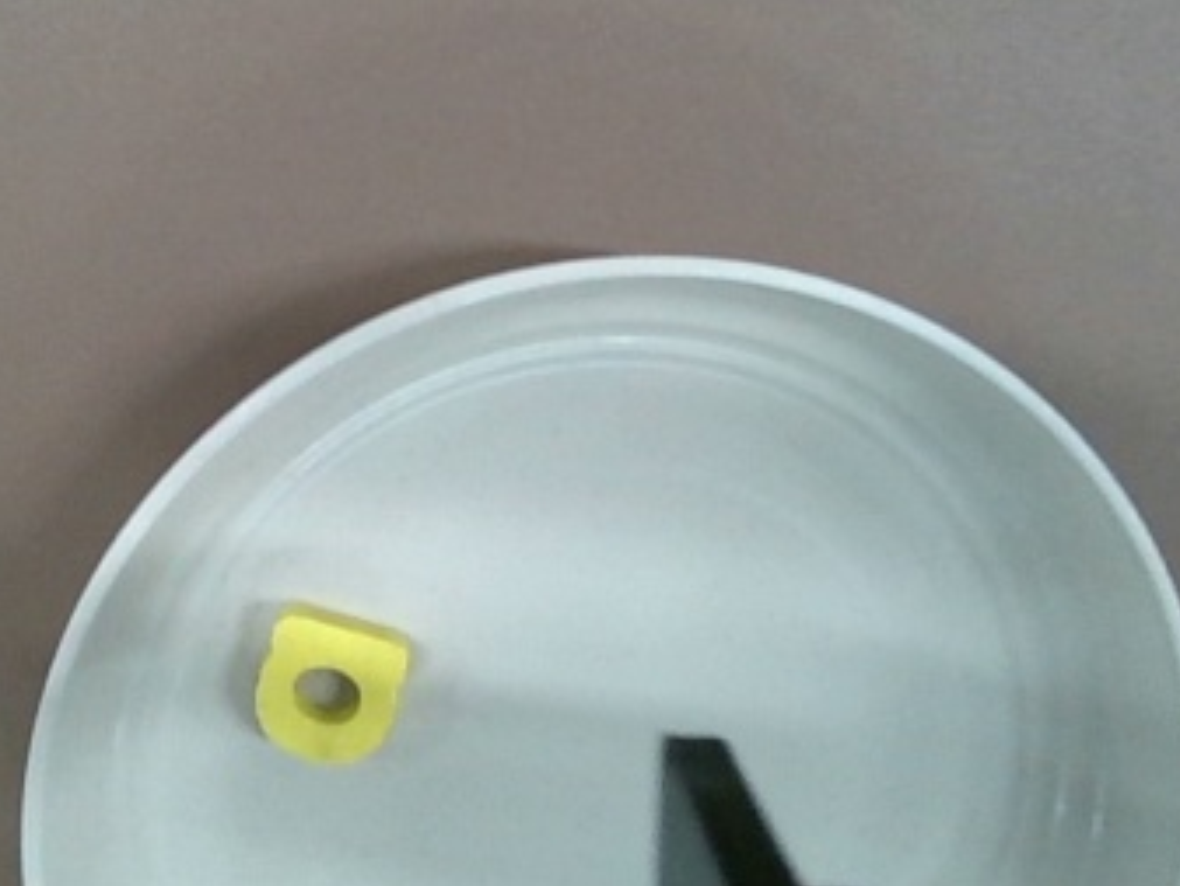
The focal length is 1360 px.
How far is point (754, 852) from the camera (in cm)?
12.3
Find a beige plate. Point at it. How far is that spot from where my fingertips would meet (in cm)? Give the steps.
Where the fingertips would meet: pixel (301, 775), depth ≈ 16.4 cm
Beige plate: pixel (838, 558), depth ≈ 23.6 cm
Ahead = object depth - fingertip depth = 23.6 - 16.4 = 7.2 cm
Right of the fingertips ≈ 8.9 cm
Down from the fingertips ≈ -1.1 cm
Total distance = sqrt(ahead^2 + right^2 + down^2) = sqrt(7.2^2 + 8.9^2 + (-1.1)^2) = 11.5 cm
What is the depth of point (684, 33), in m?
0.228
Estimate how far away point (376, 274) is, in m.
0.232
